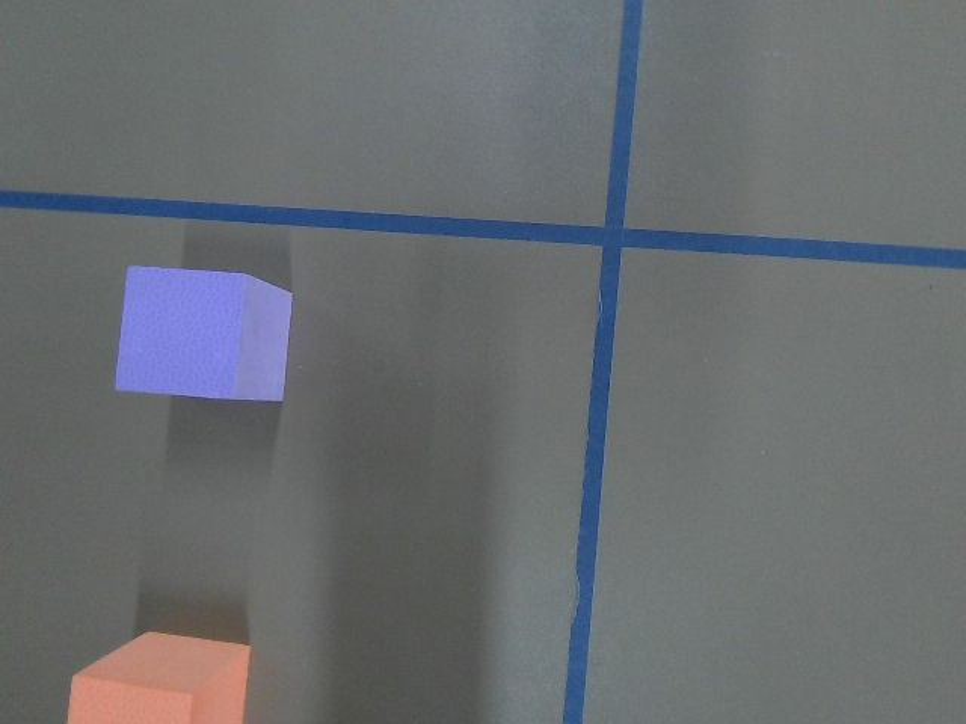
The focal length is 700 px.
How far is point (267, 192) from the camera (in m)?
0.395
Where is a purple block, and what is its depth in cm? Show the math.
Position in the image: (203, 332)
Endpoints: (121, 327), (287, 340)
Apparent size = √((287 − 121)² + (340 − 327)²) = 167 px
Real size ≈ 8.1 cm
Depth = focal length × real size ÷ apparent size = 700 × 8.1 ÷ 167 = 34.0 cm
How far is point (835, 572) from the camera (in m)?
0.358
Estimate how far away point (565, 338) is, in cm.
37.6
